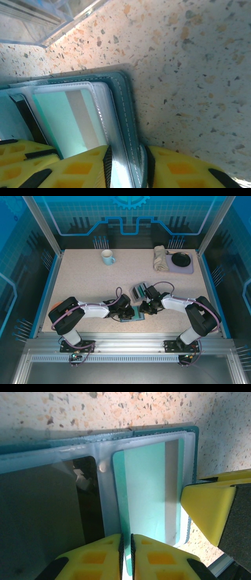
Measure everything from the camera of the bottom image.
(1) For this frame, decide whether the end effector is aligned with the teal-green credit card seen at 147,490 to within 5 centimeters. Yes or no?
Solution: Yes.
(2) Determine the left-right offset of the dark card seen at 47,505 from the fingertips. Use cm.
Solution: Left 3.5 centimeters.
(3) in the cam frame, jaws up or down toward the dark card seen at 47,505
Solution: Up.
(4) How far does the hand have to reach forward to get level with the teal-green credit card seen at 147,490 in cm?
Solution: 1.7 centimeters.
